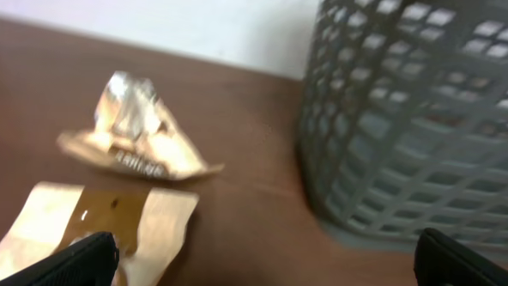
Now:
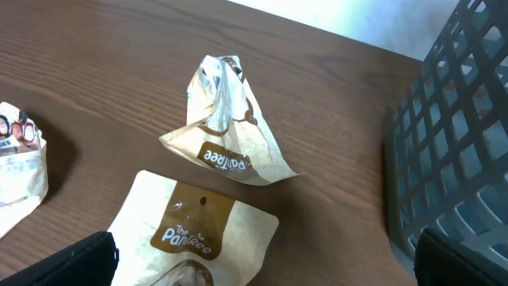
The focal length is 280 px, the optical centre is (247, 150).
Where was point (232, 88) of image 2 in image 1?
[142, 104]
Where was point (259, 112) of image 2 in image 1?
[175, 123]
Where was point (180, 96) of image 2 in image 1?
[87, 122]
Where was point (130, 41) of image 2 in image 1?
[28, 77]
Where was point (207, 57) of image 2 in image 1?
[114, 76]
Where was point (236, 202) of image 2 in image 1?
[151, 192]
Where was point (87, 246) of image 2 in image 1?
on the gripper
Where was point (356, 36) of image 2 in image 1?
[257, 68]
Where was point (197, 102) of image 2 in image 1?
[106, 119]
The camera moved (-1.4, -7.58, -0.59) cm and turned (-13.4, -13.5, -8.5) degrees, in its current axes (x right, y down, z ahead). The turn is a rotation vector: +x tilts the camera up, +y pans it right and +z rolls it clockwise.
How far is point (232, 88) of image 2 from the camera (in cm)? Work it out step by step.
Same point in image 1: (142, 104)
Lens distortion: small
Corrected for the turn = (142, 104) rotated by (13.4, 13.5, 8.5) degrees = (220, 27)
Parallax in y = 27 − 88 = -61 px
Pixels from centre = 27 − 150 = -123 px
Depth = (focal length × move down − pixels from centre × move ahead) / parallax = (280 × (-7.58) − (-123) × (-0.59)) / (-61) = (-2122.4 − 72.57) / (-61) = -2194.97 / (-61) = 36.0 cm
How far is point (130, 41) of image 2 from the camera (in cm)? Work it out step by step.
Same point in image 1: (28, 77)
Lens distortion: small
Corrected for the turn = (28, 77) rotated by (13.4, 13.5, 8.5) degrees = (120, -10)
Parallax in y = -10 − 41 = -51 px
Pixels from centre = -10 − 150 = -160 px
Depth = (focal length × move down − pixels from centre × move ahead) / parallax = (280 × (-7.58) − (-160) × (-0.59)) / (-51) = (-2122.4 − 94.4) / (-51) = -2216.8 / (-51) = 43.5 cm
